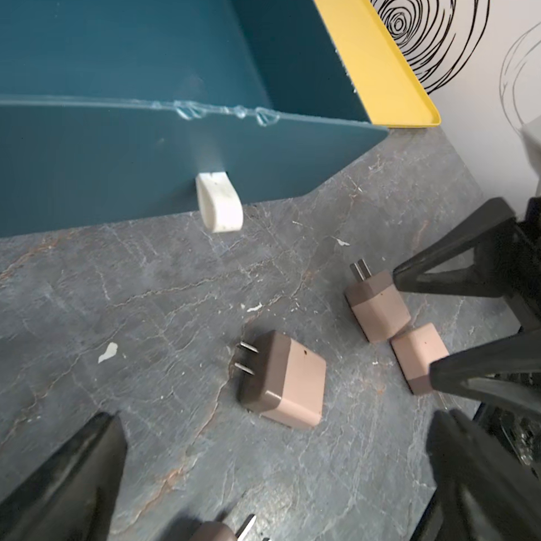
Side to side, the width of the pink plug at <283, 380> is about 5.0 centimetres.
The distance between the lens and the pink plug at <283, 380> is 21.8 centimetres.
